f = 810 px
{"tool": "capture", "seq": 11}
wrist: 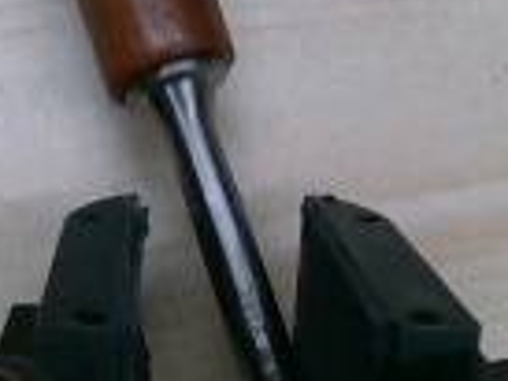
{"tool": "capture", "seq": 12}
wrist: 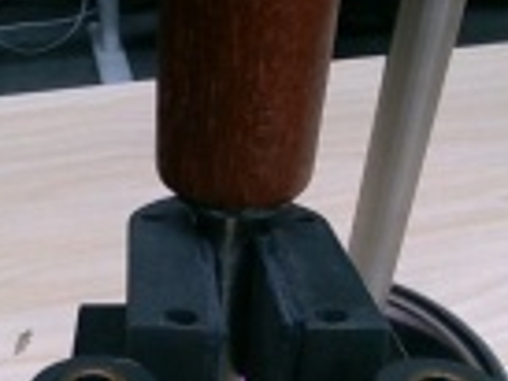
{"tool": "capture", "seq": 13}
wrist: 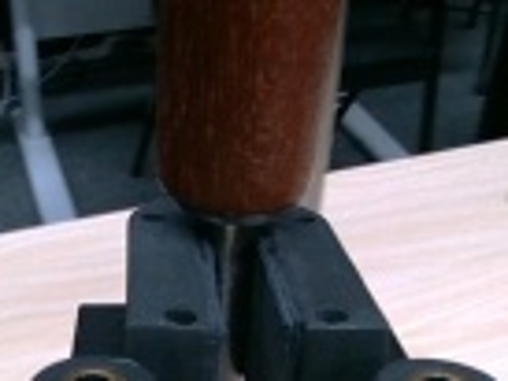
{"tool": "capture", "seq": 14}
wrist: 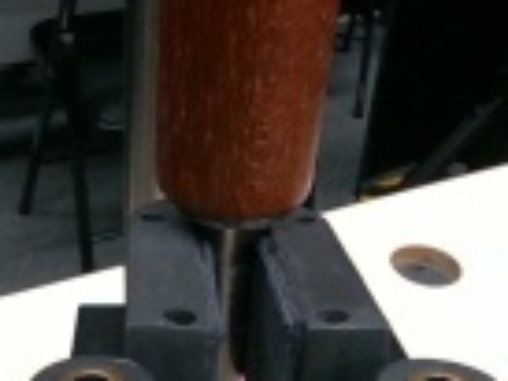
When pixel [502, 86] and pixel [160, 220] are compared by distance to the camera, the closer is pixel [160, 220].
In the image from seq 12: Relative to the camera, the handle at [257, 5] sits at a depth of 89mm.
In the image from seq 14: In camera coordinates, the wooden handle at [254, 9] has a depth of 89mm.
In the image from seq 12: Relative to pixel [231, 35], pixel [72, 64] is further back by 1831mm.
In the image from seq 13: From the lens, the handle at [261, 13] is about 91mm away.
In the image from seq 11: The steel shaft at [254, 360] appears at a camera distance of 93mm.
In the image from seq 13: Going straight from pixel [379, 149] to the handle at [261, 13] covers 1813mm.
